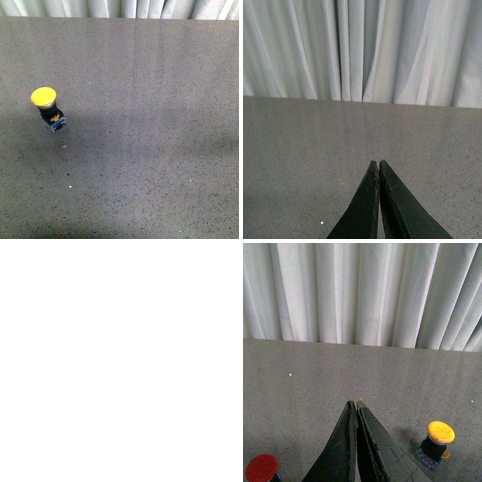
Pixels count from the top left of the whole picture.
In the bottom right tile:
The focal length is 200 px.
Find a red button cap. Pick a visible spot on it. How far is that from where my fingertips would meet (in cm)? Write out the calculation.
Where the fingertips would meet: at (354, 407), depth ≈ 10.2 cm
Red button cap: at (260, 467), depth ≈ 23.1 cm
Ahead = object depth - fingertip depth = 23.1 - 10.2 = 12.9 cm
Right of the fingertips ≈ -9.8 cm
Down from the fingertips ≈ 9.9 cm
Total distance = sqrt(ahead^2 + right^2 + down^2) = sqrt(12.9^2 + (-9.8)^2 + 9.9^2) = 19.0 cm
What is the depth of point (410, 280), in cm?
56.9
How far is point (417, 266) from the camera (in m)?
0.54
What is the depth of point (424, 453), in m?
0.31
